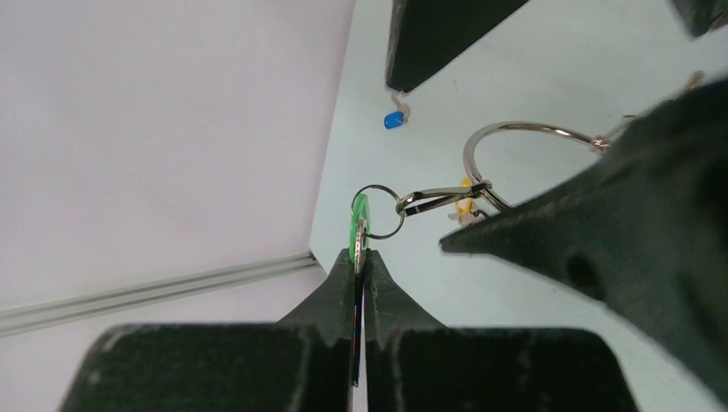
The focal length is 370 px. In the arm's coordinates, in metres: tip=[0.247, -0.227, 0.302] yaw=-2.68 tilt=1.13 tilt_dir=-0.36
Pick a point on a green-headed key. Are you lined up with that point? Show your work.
Green-headed key: pixel (359, 225)
Spot straight below the gripper: (648, 198)
Error right in the picture ≈ 0.021 m (measured parallel to the ground, though from here the point appears left of the landing spot)
Error up in the picture ≈ 0.017 m (measured parallel to the ground, though from here the point appears below the landing spot)
Picture right, in the arm's axes = (cos(yaw), sin(yaw)) = (cos(-2.68), sin(-2.68)) = (-0.895, -0.445)
Picture up, in the arm's axes = (-sin(yaw), cos(yaw)) = (0.445, -0.895)
Move = error right × picture right + error up × picture up = 0.021 × (-0.895, -0.445) + 0.017 × (0.445, -0.895) = (-0.011, -0.025) m
New position = tip + move = (0.247, -0.227) + (-0.011, -0.025) = (0.236, -0.252) m
Length of the move = √((-0.011)² + (-0.025)²) = 0.027 m
Lined up (within 0.02 m)? 0.027 ≥ 0.02, so no
